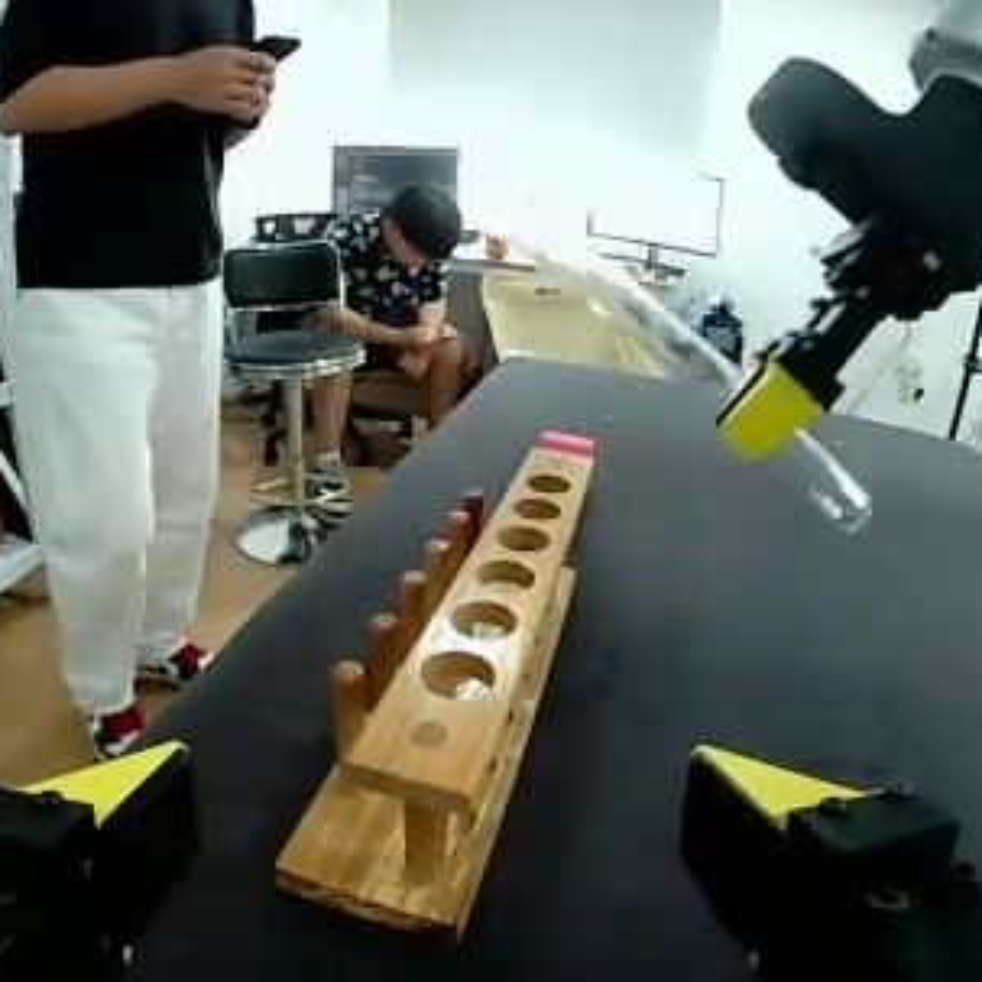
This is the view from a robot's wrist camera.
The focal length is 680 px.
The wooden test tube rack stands 8.5 centimeters high.
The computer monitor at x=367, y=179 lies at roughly 269.8 centimeters from the camera.
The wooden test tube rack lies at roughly 18.5 centimeters from the camera.
